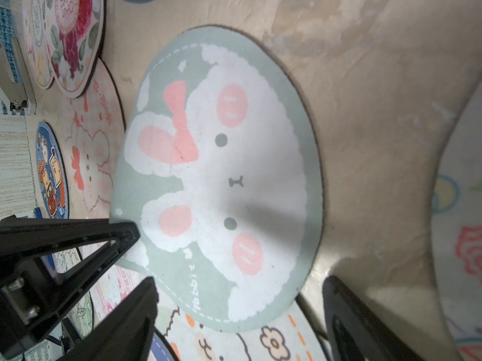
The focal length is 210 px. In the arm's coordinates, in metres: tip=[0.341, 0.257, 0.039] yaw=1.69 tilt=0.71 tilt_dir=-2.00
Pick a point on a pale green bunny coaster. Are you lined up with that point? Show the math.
Pale green bunny coaster: at (218, 175)
Where the gripper would land if lowered vertically: (268, 267)
Gap right in the image ≈ -0.032 m
Gap up in the image ≈ 0.045 m
Image right, in the arm's axes = (cos(yaw), sin(yaw)) = (cos(1.69), sin(1.69)) = (-0.119, 0.993)
Image up, in the arm's axes = (-sin(yaw), cos(yaw)) = (-0.993, -0.119)
Move = gap right · image right + gap up · image up = -0.032 · (-0.119, 0.993) + 0.045 · (-0.993, -0.119) = (-0.041, -0.037) m
Goal = tip + move = (0.341, 0.257) + (-0.041, -0.037) = (0.300, 0.220) m
Length of the move = √((-0.041)² + (-0.037)²) = 0.055 m
Lined up (within 0.02 m)? 0.055 ≥ 0.02, so no
